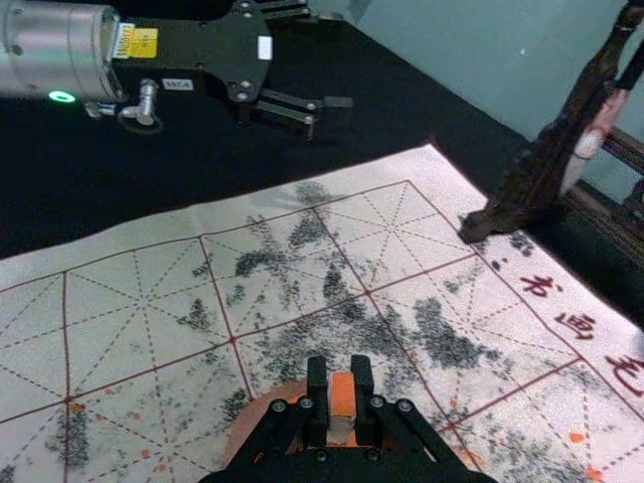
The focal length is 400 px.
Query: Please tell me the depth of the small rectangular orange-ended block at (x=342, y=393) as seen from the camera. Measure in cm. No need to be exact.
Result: 15 centimetres.
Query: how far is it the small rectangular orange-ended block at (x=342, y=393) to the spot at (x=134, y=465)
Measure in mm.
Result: 134 millimetres.
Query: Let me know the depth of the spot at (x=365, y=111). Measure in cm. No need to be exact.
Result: 46 centimetres.
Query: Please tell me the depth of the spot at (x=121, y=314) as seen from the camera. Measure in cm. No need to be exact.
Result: 27 centimetres.
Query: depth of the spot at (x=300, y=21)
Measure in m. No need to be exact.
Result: 0.27 metres.
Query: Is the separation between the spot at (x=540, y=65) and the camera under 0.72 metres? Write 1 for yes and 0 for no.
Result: 1
